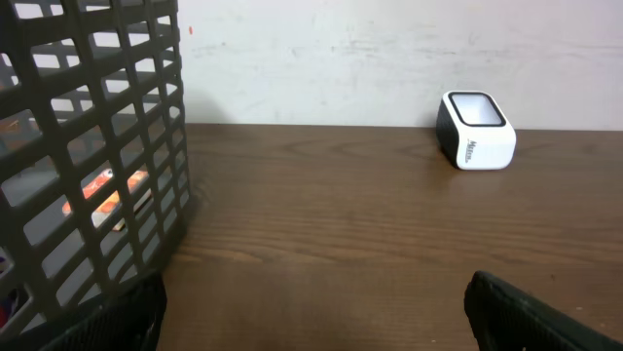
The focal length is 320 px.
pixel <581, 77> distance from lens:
57.6 cm
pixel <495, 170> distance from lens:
48.5 cm
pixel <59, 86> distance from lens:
15.4 cm
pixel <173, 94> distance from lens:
27.7 cm
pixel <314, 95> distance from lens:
59.2 cm
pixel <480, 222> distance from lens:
37.7 cm
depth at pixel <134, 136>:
22.8 cm
